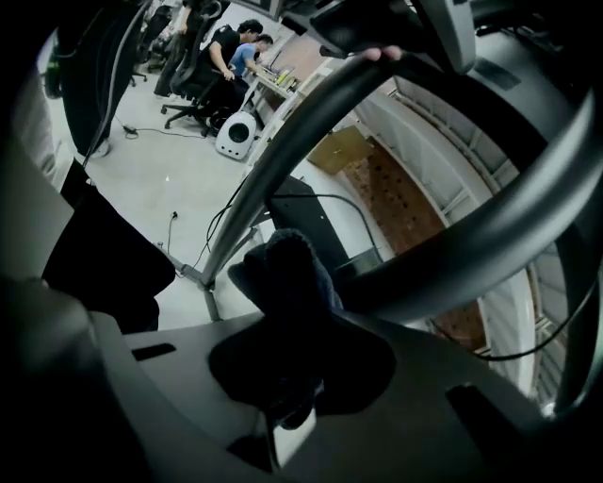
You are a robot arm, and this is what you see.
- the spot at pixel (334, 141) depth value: 53.8 centimetres
